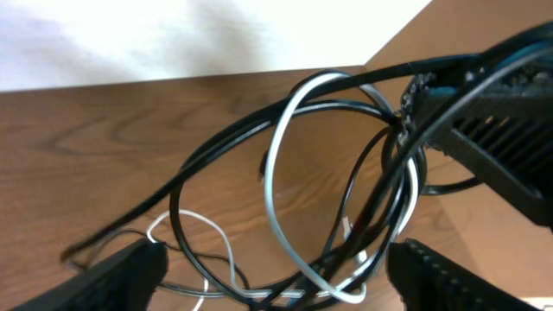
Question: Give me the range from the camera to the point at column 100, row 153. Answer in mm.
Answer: 467 mm

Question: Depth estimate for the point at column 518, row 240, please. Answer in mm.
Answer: 737 mm

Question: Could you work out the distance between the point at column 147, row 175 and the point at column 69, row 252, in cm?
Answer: 15.6 cm

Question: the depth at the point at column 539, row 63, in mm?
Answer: 88 mm

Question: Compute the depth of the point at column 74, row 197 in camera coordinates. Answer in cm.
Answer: 42.5 cm

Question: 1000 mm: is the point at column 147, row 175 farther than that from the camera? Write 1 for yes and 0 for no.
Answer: 0

